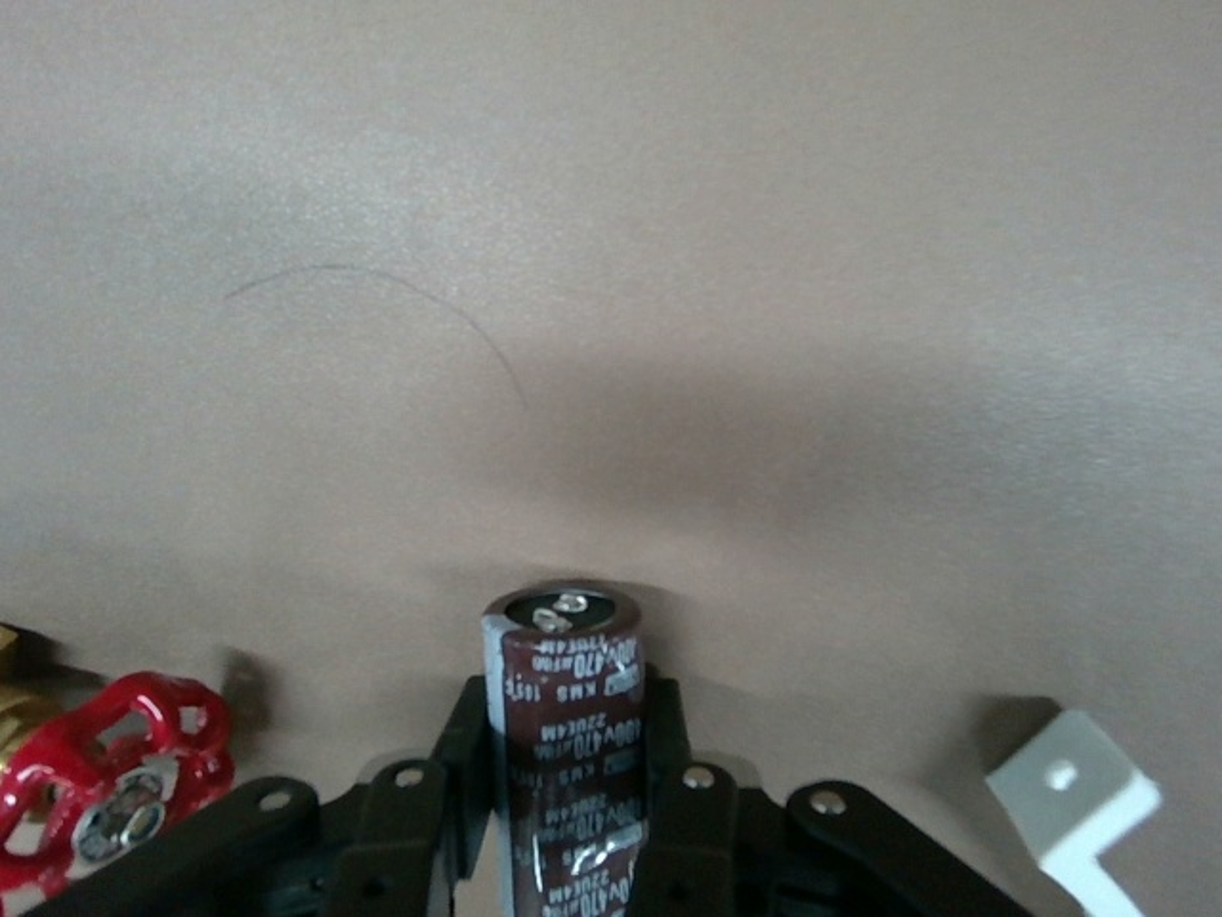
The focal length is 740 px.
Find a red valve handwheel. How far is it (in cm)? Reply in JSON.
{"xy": [105, 774], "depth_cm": 12.9}
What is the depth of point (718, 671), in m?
0.160
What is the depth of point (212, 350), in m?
0.153
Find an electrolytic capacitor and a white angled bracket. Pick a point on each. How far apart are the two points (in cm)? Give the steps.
Electrolytic capacitor: at (568, 734), depth ≈ 12.9 cm
White angled bracket: at (1074, 791), depth ≈ 14.0 cm
Difference across the image ≈ 9.7 cm
Depth difference = 14.0 - 12.9 = 1.1 cm
Distance = √(difference across the image² + depth difference²) = √(9.7² + 1.1²) = 9.8 cm
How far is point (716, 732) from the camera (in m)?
0.163
